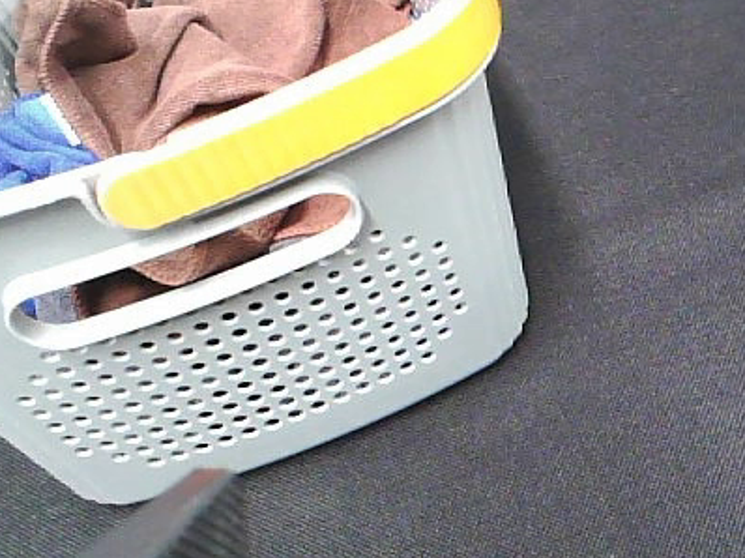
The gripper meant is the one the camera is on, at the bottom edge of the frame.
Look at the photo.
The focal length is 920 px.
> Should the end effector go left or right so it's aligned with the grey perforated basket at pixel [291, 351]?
left
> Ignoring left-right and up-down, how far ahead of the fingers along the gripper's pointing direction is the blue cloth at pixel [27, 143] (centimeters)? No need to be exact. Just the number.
37
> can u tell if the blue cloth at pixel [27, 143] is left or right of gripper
left
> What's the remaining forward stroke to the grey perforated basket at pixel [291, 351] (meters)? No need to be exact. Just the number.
0.23
